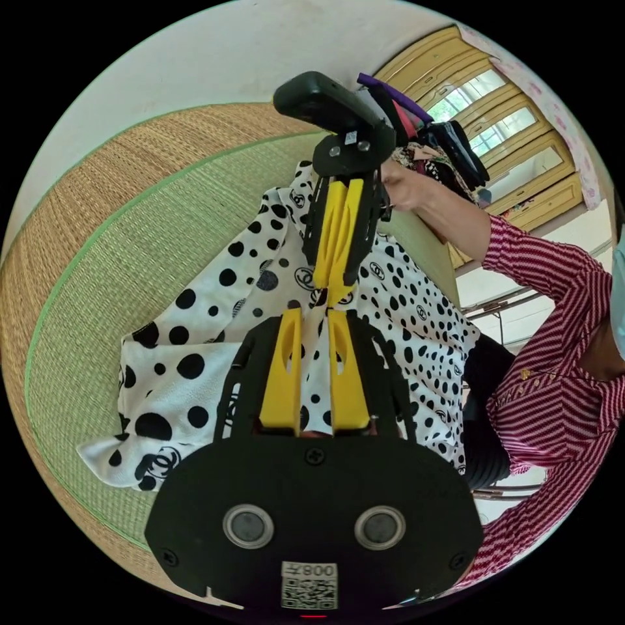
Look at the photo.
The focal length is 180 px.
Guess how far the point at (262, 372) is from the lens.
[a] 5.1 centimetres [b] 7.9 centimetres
b
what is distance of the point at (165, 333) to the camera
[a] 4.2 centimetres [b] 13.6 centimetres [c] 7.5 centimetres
b
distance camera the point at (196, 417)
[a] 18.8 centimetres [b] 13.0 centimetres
b
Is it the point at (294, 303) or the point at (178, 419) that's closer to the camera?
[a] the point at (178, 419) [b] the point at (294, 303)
a
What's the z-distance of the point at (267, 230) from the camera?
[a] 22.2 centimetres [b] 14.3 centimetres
a
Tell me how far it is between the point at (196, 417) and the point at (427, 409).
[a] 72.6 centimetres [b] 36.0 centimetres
b
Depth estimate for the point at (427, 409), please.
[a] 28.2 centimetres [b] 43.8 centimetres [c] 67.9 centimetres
a
